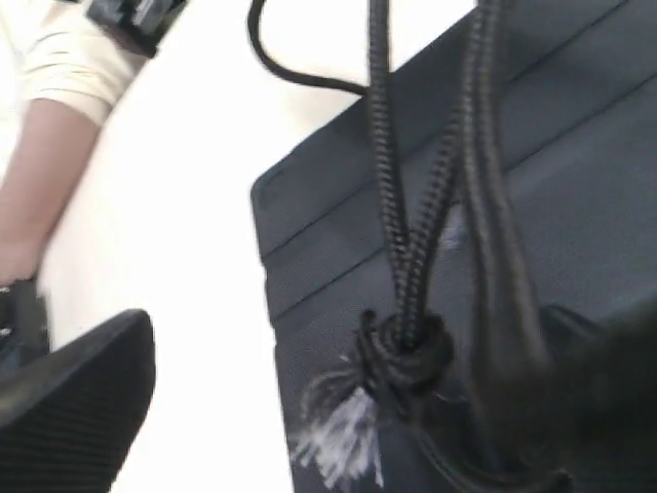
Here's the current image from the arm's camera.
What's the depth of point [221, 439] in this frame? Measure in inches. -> 12.7
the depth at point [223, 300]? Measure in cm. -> 37.7
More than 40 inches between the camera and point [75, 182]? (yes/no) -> no
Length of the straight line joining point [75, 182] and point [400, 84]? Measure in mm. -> 550
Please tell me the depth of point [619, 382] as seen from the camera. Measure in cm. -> 8.7
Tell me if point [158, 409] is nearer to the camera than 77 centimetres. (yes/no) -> yes
